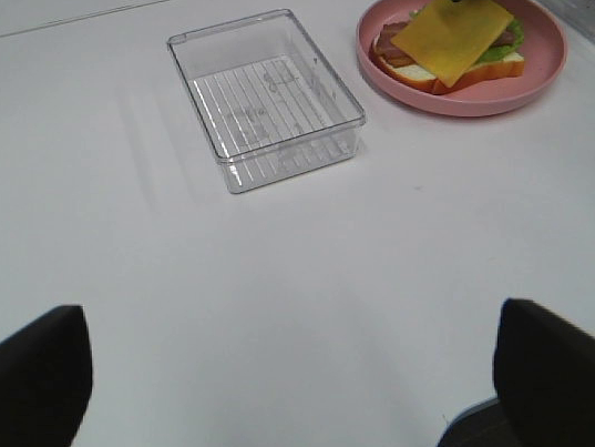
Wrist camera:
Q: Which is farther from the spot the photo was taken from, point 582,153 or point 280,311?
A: Point 582,153
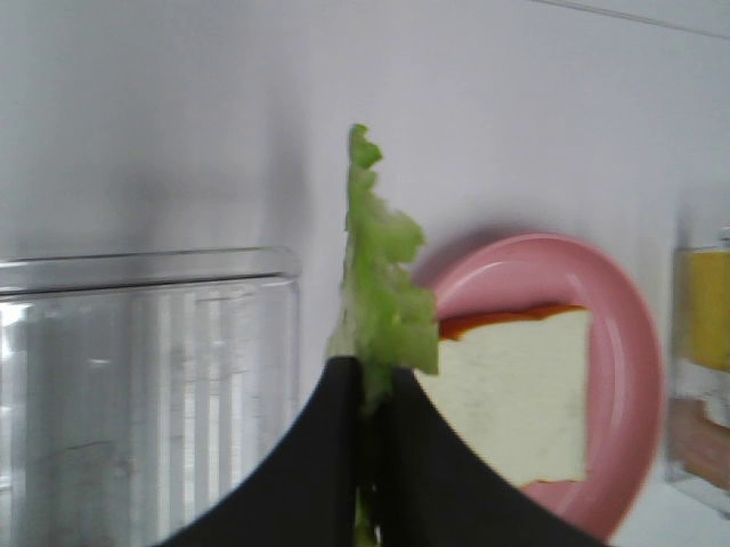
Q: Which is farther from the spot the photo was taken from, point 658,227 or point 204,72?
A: Point 658,227
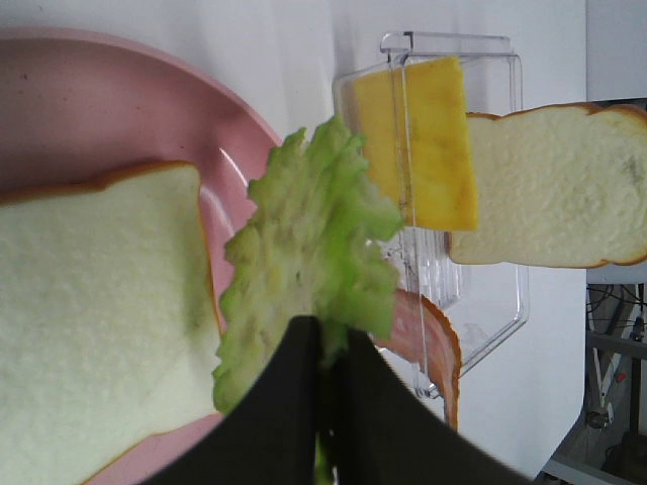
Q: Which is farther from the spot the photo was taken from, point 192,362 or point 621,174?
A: Point 621,174
